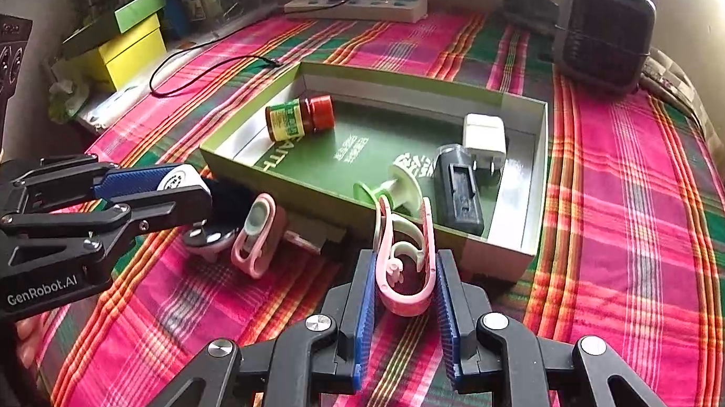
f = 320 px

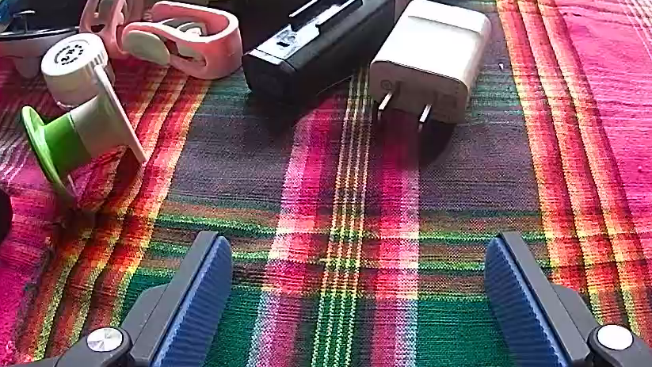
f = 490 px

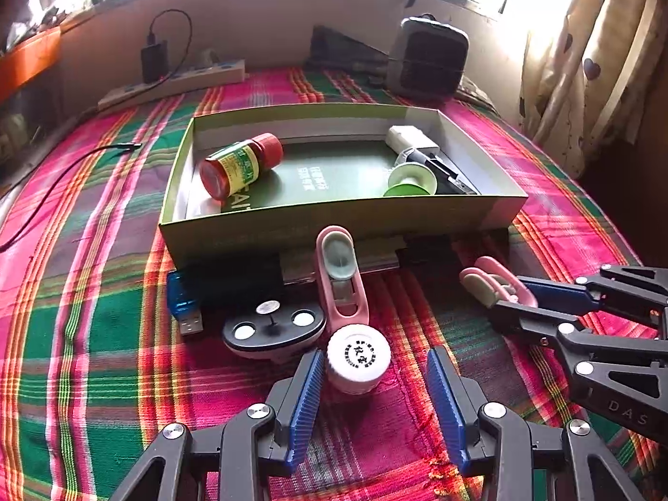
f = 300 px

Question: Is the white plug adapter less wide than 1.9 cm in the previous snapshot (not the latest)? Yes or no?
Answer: no

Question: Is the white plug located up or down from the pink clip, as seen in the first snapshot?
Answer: up

